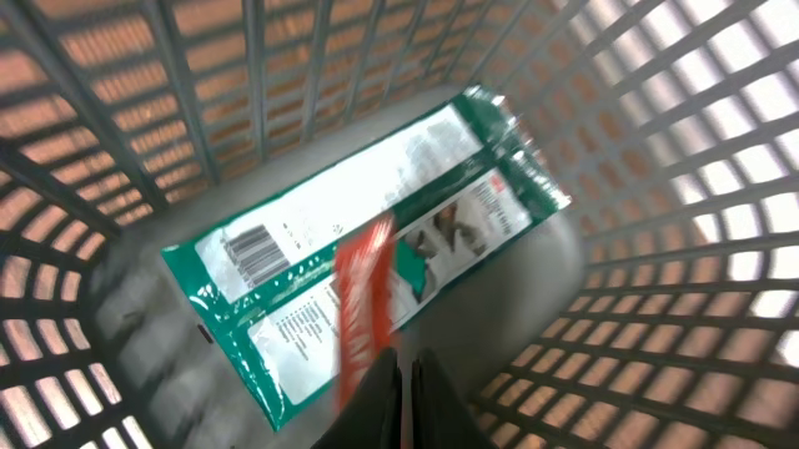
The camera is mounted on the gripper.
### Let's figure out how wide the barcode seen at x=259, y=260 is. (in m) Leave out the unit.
0.031

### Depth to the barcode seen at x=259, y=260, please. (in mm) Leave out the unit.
282

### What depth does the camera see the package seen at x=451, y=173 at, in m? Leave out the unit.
0.345

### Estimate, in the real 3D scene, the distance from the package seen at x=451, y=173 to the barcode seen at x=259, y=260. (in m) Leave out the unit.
0.169

